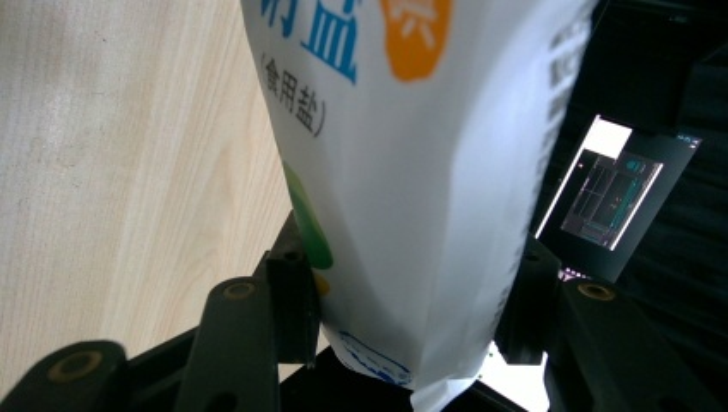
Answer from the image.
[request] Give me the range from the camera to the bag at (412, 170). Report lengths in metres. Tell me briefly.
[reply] Roughly 0.052 m from the viewpoint.
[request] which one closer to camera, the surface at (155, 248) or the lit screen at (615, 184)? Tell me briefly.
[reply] Closer: the surface at (155, 248)
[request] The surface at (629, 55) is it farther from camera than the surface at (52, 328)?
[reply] yes
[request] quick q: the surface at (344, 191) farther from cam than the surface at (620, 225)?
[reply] no
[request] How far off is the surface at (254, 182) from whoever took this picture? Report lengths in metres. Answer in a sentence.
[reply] It's about 0.268 m away.
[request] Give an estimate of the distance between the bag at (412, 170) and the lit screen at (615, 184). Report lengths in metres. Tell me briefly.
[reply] ~1.382 m
